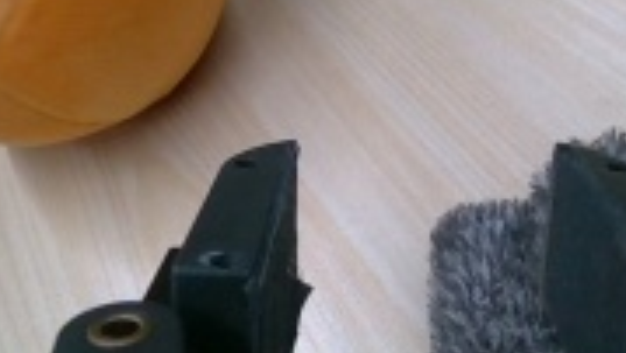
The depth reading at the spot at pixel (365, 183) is 208 mm.
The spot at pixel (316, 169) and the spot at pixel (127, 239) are 60 mm apart.
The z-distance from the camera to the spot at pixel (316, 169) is 216 mm.
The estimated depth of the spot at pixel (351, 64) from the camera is 232 mm.
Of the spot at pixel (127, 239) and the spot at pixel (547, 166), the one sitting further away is the spot at pixel (127, 239).
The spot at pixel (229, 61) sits 252 mm from the camera.
